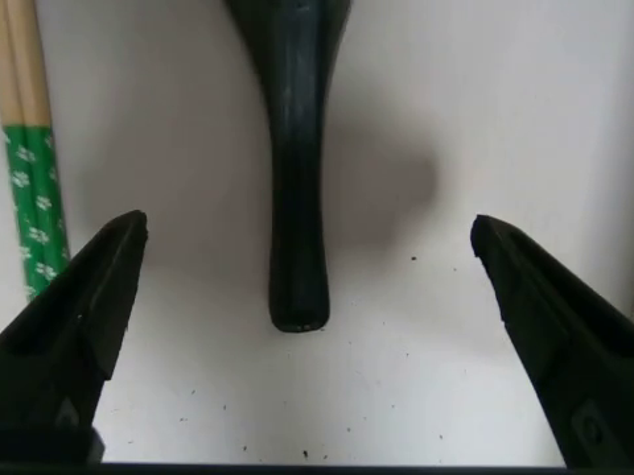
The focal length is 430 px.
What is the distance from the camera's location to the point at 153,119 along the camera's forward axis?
0.15 meters

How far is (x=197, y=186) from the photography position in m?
0.15

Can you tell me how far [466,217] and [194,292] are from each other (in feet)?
0.35

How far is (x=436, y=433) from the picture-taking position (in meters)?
0.19

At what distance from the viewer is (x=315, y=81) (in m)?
0.14

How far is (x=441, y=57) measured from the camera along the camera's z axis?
0.16 m

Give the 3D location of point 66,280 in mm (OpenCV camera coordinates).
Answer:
(-51, 9, 84)

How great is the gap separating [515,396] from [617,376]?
129mm

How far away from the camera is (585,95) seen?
0.17 meters

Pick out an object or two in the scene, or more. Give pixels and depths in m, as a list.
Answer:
- chopsticks (24,157): 0.135 m

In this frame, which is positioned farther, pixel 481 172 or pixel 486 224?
pixel 481 172

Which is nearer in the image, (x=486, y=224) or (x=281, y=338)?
(x=486, y=224)

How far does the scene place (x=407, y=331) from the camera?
0.18 m

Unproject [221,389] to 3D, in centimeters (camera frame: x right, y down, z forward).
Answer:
(-3.8, 5.9, 16.7)

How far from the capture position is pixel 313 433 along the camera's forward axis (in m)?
0.18

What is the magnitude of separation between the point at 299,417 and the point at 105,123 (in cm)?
13.4

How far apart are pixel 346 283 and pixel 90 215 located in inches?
3.82
